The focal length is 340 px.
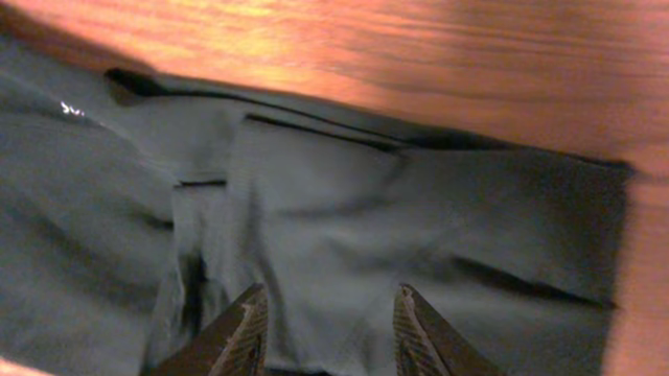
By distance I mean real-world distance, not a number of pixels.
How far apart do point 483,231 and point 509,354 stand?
0.253 ft

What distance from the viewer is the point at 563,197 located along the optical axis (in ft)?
0.65

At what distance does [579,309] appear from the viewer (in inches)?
7.89

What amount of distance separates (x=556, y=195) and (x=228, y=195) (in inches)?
7.56

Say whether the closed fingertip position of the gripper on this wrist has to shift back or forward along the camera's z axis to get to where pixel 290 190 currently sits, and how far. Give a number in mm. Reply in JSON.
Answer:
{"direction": "forward", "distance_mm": 104}

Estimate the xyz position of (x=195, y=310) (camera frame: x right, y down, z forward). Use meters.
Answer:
(-0.079, 0.072, 0.196)

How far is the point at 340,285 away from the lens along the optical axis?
201 mm

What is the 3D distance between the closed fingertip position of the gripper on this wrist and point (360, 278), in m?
0.11

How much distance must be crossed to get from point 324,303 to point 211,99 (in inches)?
5.37

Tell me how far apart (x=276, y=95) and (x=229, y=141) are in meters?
0.04

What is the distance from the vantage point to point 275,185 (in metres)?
0.20

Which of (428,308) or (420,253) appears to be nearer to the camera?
(428,308)

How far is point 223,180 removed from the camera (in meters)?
0.20

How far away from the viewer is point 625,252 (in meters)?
0.20

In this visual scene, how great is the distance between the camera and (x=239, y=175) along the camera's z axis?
0.20m

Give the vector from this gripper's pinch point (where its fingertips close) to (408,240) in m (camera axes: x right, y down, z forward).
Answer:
(0.045, -0.003, 0.104)

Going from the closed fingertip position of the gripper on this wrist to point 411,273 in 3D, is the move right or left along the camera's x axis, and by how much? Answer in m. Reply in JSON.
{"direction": "right", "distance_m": 0.047}

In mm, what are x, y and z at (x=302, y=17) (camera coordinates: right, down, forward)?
(-17, -97, 194)

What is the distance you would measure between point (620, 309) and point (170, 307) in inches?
10.46

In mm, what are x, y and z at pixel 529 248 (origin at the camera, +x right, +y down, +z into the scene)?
(117, 36, 199)

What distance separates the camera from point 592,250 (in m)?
0.20

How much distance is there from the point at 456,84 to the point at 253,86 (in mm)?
117

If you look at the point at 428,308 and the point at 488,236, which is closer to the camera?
the point at 428,308

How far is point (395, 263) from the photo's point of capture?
20.0 cm
